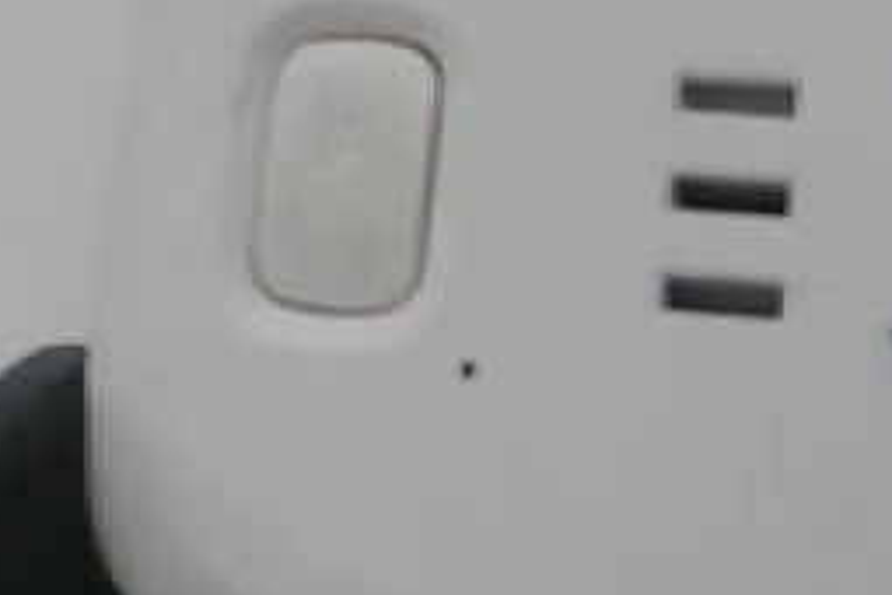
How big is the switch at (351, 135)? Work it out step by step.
True span ≈ 1.7 cm
Opposite edges: (334, 309), (361, 40)
Span in pixels = sqrt((361 - 334)^2 + (309 - 40)^2) = 270 px
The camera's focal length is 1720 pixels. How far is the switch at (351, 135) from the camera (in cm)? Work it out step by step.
Depth = focal length * true span / span in pixels = 1720 * 1.7 / 270 = 10.8 cm
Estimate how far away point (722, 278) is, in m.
0.105
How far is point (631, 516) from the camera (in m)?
0.102
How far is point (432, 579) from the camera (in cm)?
10.2
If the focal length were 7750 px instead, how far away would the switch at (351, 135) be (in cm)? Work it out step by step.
Depth = focal length * true span / span in pixels = 7750 * 1.7 / 270 = 48.8 cm
